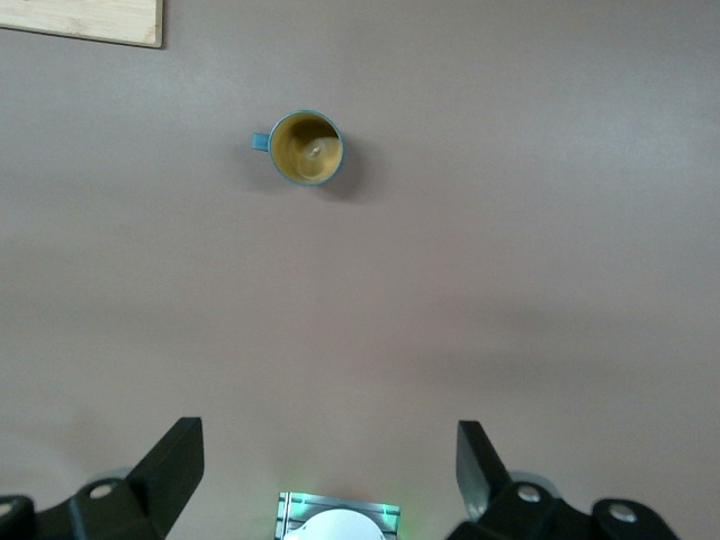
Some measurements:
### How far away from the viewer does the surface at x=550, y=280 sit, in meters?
I'd estimate 0.611 meters.

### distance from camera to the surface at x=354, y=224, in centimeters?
About 59.7 centimeters from the camera.

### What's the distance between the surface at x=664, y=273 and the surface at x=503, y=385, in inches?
That's roughly 10.8 inches.

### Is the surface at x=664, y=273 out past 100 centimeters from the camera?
No

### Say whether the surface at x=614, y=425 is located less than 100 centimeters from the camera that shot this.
Yes

